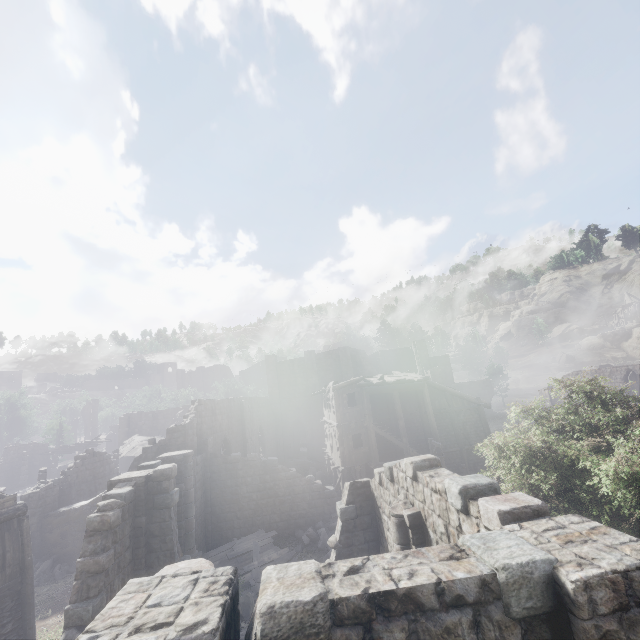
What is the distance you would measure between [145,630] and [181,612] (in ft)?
1.06

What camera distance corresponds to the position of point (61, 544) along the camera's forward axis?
19031mm

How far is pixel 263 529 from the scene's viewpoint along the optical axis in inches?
789

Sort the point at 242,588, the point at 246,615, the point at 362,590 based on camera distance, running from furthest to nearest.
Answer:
the point at 242,588 > the point at 246,615 > the point at 362,590

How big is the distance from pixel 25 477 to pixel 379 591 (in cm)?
4772

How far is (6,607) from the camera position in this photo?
36.6 feet

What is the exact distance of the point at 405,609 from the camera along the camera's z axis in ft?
10.6

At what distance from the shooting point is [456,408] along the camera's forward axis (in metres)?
25.5

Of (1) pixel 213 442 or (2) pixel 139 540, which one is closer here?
(2) pixel 139 540

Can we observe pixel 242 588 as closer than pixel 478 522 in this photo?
No

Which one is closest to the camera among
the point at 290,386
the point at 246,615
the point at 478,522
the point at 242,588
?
the point at 478,522

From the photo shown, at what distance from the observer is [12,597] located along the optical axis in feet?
37.4

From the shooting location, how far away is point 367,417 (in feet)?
74.6

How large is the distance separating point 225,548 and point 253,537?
1.58 m

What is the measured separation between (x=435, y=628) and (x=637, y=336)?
84.7 meters

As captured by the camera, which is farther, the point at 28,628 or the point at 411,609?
the point at 28,628

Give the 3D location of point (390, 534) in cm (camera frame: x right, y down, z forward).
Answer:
(233, 708, 1056)

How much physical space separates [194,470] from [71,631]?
10285 millimetres

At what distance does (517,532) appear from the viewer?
13.6ft

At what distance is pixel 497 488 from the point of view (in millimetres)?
5695

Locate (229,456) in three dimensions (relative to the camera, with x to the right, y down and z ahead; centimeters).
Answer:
(-593, 894, 2095)

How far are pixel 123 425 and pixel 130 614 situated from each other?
45.2 metres

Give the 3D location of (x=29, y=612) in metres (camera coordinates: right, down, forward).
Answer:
(-10.61, 10.68, 11.69)
